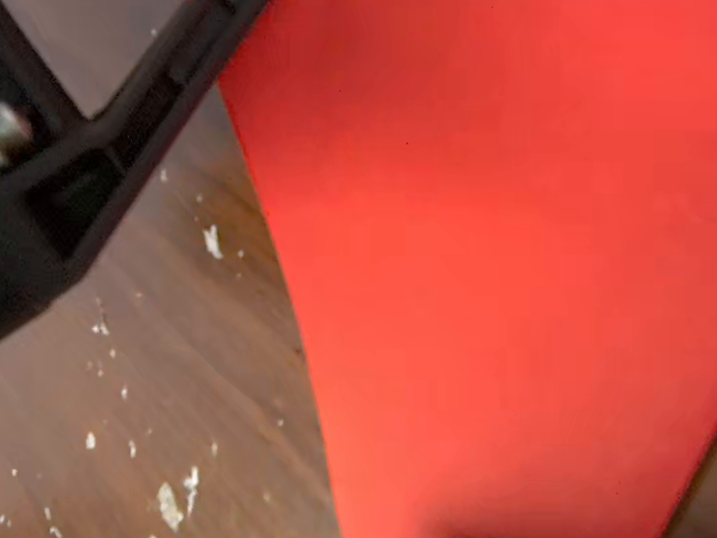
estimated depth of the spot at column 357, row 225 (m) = 0.111
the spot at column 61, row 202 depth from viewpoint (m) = 0.089
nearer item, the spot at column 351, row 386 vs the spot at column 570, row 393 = spot at column 570, row 393
